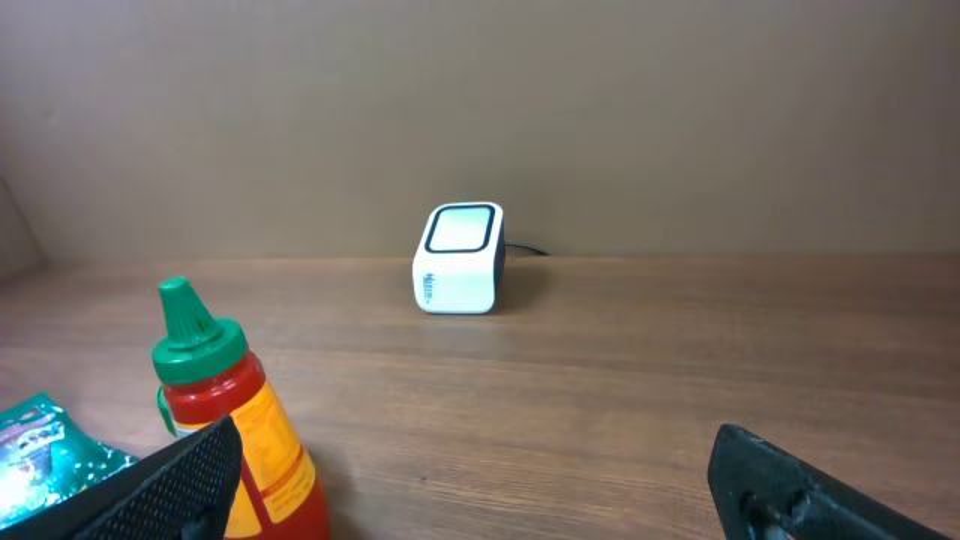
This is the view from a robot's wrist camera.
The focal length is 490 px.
Please give the horizontal and the vertical move that line up the jaws with the green packet. -> 12.2 inches to the left / 8.1 inches down
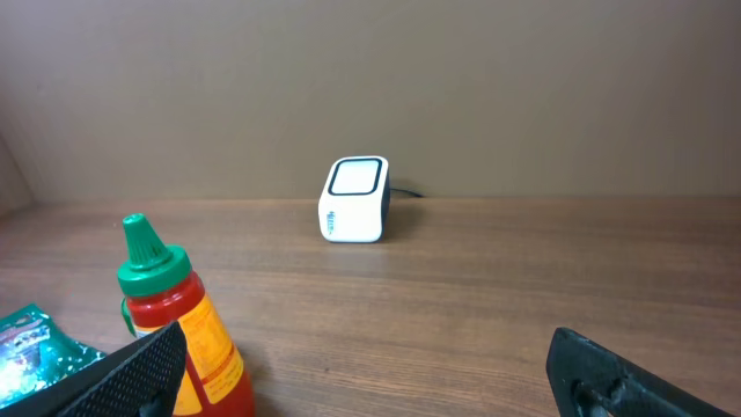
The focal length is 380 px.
Please give the horizontal and the vertical move that line up the jaws with the green packet. -> 12.2 inches to the left / 8.1 inches down
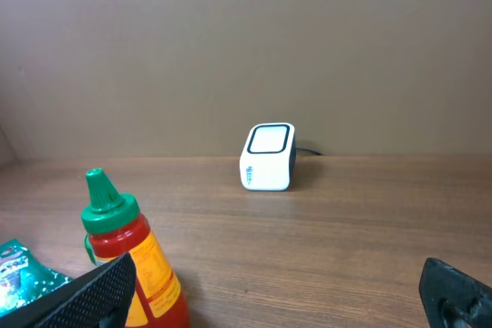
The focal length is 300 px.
Please give the horizontal and the vertical move that line up the jaws with the green packet. -> 12.2 inches to the left / 8.1 inches down
